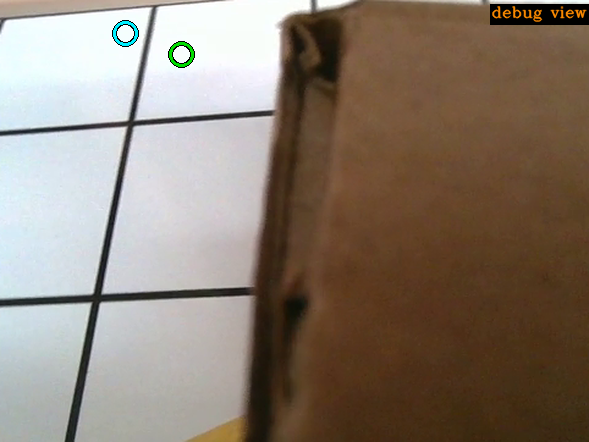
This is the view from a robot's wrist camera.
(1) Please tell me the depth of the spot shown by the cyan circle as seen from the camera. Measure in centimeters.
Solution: The spot shown by the cyan circle lies at roughly 30.0 cm from the camera.
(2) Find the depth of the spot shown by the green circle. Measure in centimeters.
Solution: The z-distance from the camera to the spot shown by the green circle is 28.6 cm.
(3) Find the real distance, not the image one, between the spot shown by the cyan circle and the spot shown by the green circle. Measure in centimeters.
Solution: In the real scene, the spot shown by the cyan circle and the spot shown by the green circle are separated by 4.3 cm, point to point.
